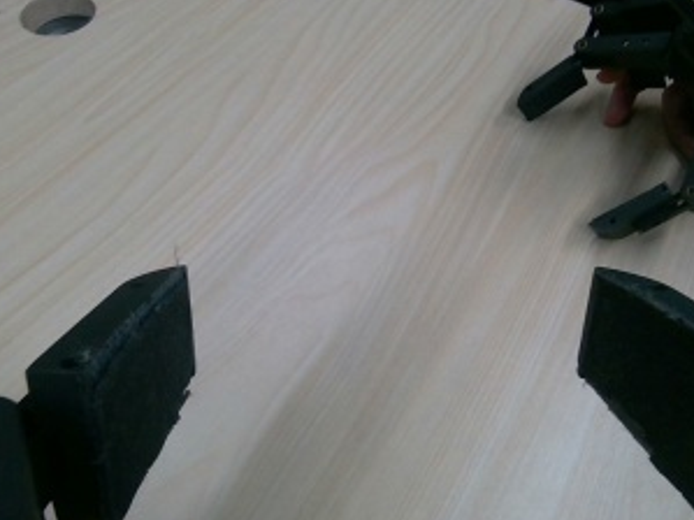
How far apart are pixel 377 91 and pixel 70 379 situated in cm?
29.9

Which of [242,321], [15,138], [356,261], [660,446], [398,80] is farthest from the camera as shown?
[398,80]

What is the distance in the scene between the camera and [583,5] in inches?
15.35

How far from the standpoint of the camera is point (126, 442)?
0.071 meters

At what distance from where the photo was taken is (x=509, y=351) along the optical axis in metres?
0.243

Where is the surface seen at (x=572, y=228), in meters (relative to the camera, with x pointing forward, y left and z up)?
(0.283, -0.126, 0.018)

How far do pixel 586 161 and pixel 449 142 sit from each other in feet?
0.278

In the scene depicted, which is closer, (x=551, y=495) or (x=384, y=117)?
(x=551, y=495)

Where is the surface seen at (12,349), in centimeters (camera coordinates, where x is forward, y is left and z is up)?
(22.6, 15.2, -4.1)

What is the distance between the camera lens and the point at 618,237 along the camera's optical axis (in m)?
0.269

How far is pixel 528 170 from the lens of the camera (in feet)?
0.992

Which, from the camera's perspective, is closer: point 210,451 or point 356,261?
point 210,451

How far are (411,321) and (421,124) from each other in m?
0.135

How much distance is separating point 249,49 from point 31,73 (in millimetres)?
138

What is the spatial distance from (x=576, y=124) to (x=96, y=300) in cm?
30.1

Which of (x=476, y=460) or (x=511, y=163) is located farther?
(x=511, y=163)

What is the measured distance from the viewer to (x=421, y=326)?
0.246 meters

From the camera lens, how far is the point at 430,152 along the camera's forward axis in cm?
30.4

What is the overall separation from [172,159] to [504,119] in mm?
206

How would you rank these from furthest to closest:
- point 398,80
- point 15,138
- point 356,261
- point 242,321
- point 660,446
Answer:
point 398,80, point 15,138, point 356,261, point 242,321, point 660,446

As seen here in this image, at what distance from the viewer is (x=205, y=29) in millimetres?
348

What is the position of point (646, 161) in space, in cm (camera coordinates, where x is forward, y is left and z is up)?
(31.2, -18.5, 6.1)

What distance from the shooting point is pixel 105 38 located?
0.337 metres
